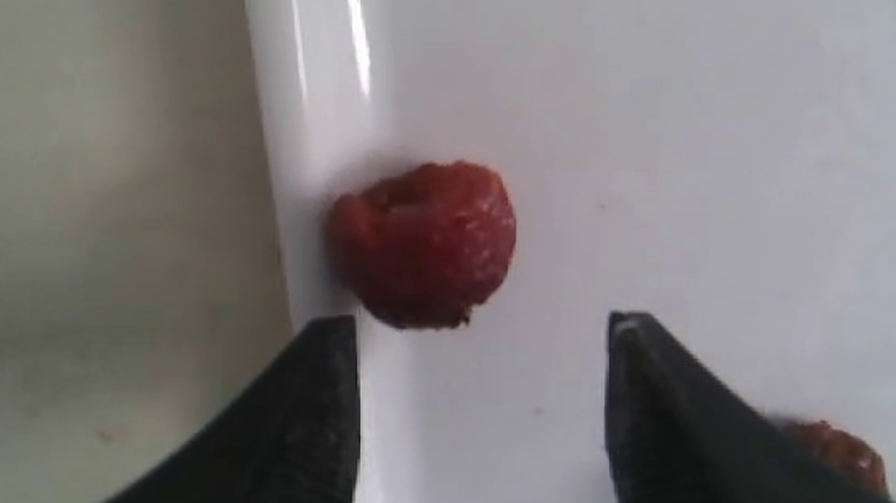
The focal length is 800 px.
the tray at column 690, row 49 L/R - right
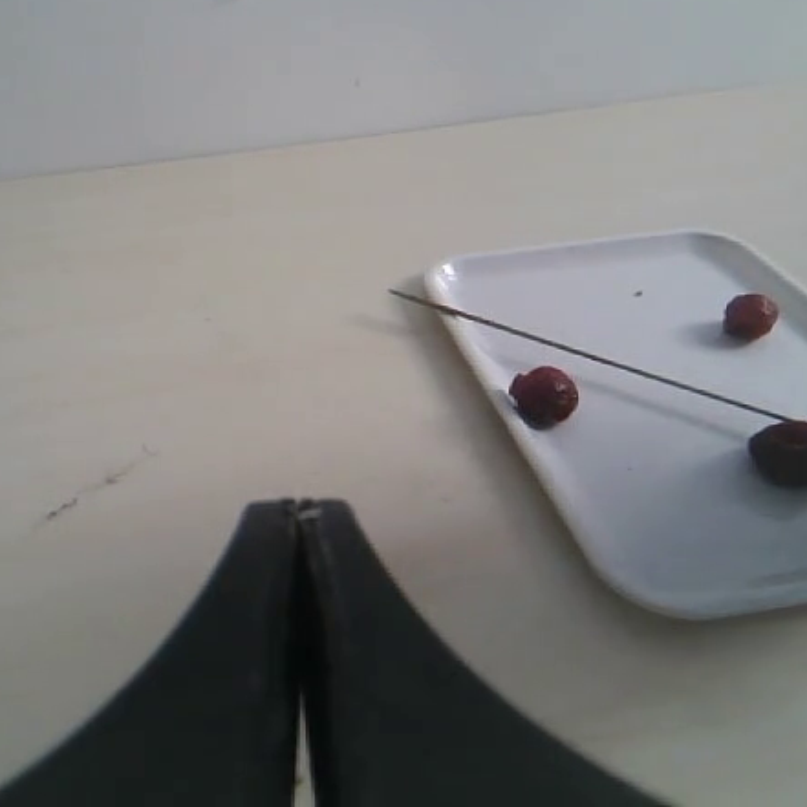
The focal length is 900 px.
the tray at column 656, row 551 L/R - right
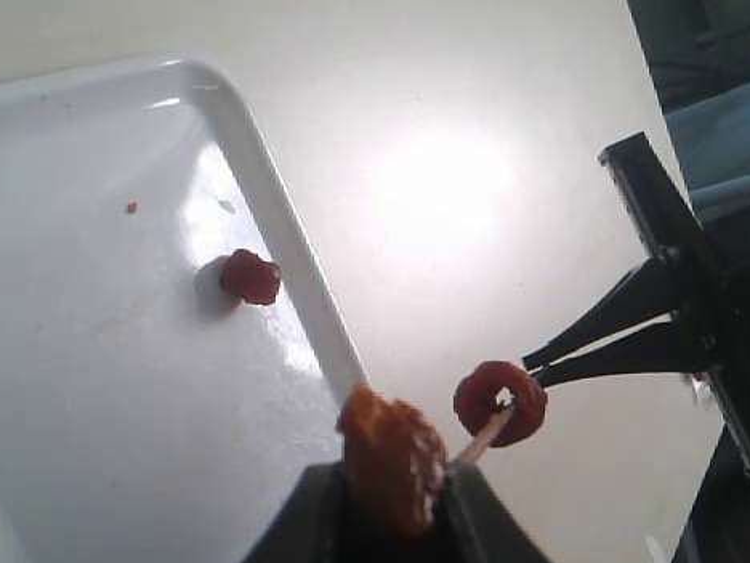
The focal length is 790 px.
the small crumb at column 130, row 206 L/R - left
